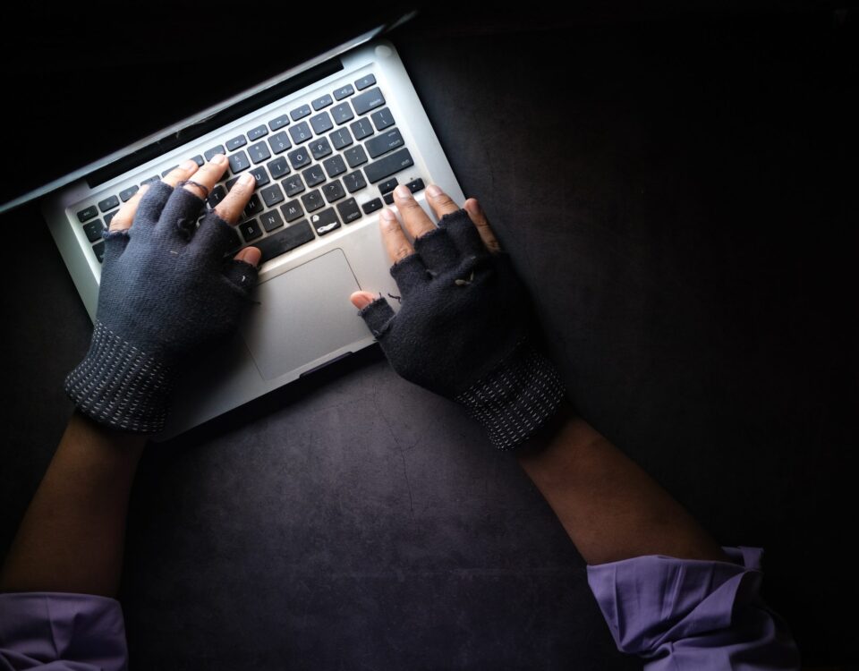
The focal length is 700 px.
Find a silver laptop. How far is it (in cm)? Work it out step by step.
Location: (286, 214)
Endpoints: (161, 436), (412, 89)
Size in pixels = √((412 − 161)² + (436 − 89)²) = 428 px
True size ≈ 35.7 cm
Depth = focal length × true size ÷ size in pixels = 700 × 35.7 ÷ 428 = 58.4 cm
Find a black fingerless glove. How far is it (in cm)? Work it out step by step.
Location: (157, 309)
Endpoints: (108, 425), (201, 199)
Size in pixels = √((201 − 108)² + (425 − 199)²) = 244 px
True size ≈ 19.9 cm
Depth = focal length × true size ÷ size in pixels = 700 × 19.9 ÷ 244 = 57.1 cm
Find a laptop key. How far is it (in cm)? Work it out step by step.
Location: (285, 240)
Endpoints: (261, 251), (311, 228)
Size in pixels = √((311 − 261)² + (251 − 228)²) = 55 px
True size ≈ 4.6 cm
Depth = focal length × true size ÷ size in pixels = 700 × 4.6 ÷ 55 = 58.5 cm
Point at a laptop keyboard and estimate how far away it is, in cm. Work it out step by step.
Location: (300, 171)
Endpoints: (88, 238), (402, 136)
Size in pixels = √((402 − 88)² + (238 − 136)²) = 330 px
True size ≈ 27.4 cm
Depth = focal length × true size ÷ size in pixels = 700 × 27.4 ÷ 330 = 58.1 cm
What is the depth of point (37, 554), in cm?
57.8
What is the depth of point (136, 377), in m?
0.575
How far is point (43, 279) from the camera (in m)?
0.625
